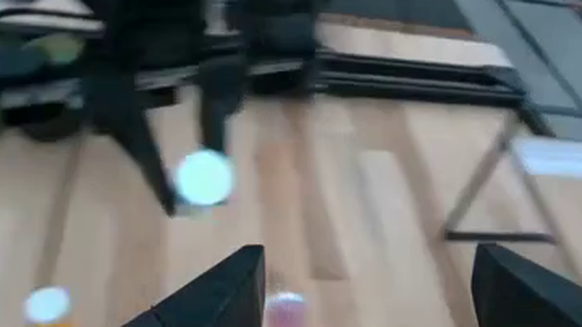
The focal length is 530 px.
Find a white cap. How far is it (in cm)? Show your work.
Location: (47, 305)
Endpoints: (25, 305), (68, 305)
Size in pixels = 68 - 25 = 43 px
Physical size ≈ 2.9 cm
Depth = focal length * physical size / size in pixels = 530 * 2.9 / 43 = 35.7 cm
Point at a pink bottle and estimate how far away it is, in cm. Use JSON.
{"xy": [285, 305], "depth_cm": 44.8}
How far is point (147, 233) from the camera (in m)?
0.490
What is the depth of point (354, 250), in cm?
52.8
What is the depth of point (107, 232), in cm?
48.2
